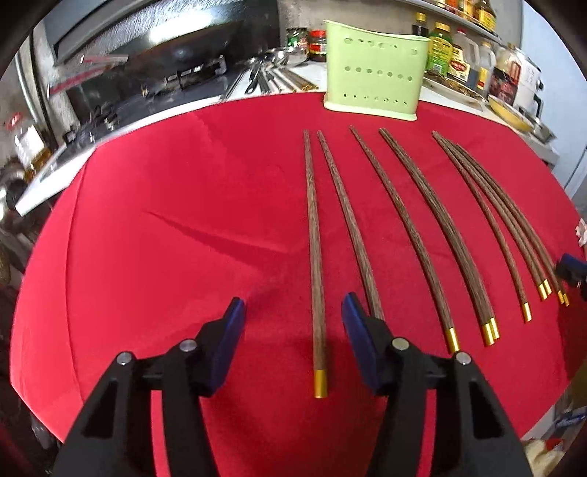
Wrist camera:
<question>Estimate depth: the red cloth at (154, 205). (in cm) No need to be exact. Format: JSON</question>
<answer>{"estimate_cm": 19}</answer>
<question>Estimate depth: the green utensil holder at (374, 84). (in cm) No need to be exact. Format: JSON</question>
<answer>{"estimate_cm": 23}</answer>
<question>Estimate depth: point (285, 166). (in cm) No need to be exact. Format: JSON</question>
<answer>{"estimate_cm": 20}</answer>
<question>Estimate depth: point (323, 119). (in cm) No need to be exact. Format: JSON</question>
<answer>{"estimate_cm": 25}</answer>
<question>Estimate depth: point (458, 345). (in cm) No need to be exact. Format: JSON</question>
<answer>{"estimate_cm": 10}</answer>
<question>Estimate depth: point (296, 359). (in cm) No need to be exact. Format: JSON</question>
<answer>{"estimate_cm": 11}</answer>
